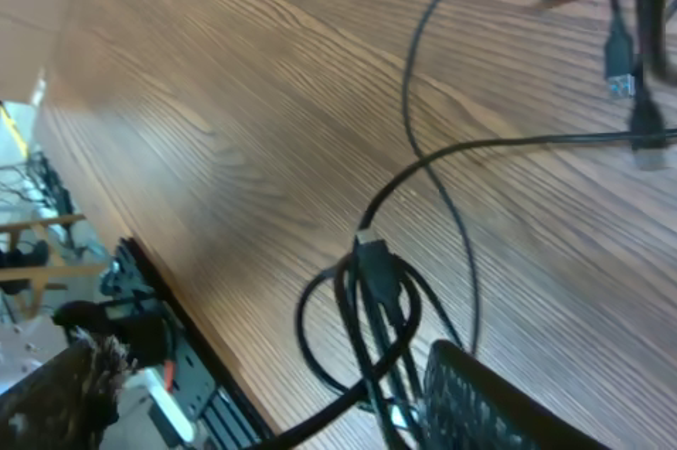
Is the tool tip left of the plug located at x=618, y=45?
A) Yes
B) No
A
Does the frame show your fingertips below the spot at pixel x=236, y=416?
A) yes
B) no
B
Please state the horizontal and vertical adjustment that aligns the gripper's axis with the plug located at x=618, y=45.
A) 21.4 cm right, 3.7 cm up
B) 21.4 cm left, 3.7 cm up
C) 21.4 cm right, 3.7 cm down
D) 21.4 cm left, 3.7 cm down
A
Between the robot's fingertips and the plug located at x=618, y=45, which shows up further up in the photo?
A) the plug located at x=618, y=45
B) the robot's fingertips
A
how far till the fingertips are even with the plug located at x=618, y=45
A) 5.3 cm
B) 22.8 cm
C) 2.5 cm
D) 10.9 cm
B
